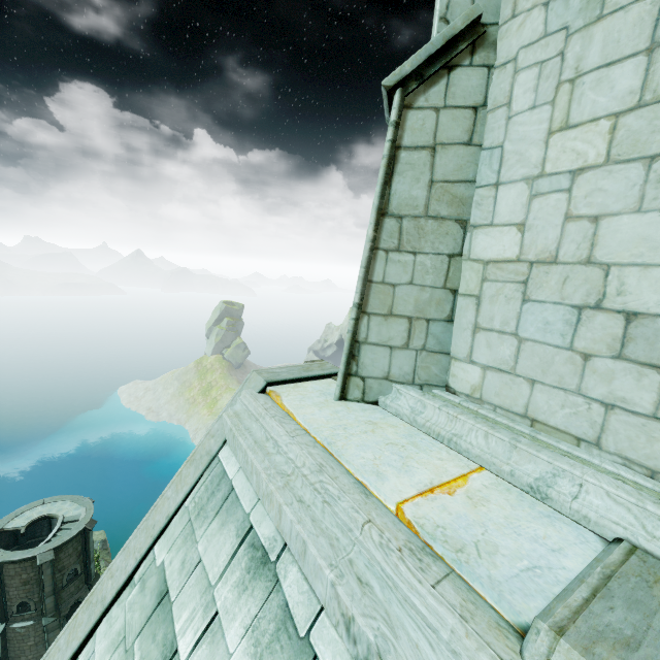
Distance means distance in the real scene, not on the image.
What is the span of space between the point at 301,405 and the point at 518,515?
227cm

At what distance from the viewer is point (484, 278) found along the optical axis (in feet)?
10.9

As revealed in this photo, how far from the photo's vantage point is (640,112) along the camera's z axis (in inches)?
90.5

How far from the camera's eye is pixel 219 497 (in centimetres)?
363

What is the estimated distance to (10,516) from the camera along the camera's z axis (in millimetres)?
27328

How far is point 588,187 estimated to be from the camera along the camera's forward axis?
2559mm

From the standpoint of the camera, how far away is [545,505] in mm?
2412

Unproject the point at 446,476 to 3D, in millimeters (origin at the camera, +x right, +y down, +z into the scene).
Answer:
(938, 1188, 2668)

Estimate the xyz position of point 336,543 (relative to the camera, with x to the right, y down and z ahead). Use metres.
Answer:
(0.05, 1.49, 2.30)

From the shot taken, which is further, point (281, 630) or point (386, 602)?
point (281, 630)

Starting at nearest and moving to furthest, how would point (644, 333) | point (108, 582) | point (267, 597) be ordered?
point (644, 333) < point (267, 597) < point (108, 582)

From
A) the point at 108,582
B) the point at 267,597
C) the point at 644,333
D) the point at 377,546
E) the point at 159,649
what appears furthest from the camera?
the point at 108,582

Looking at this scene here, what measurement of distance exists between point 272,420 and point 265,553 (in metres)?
1.21

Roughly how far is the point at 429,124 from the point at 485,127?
54 centimetres

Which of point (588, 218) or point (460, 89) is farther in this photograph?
point (460, 89)

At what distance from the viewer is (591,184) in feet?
8.34

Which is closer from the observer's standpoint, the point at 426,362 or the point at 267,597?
the point at 267,597

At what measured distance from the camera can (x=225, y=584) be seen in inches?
114

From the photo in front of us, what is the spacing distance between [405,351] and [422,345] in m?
0.19

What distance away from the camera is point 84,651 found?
3.70m

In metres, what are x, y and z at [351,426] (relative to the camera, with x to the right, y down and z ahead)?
(0.22, 0.99, 3.40)

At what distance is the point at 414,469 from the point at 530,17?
4020mm

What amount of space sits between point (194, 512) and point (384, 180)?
4.25 meters
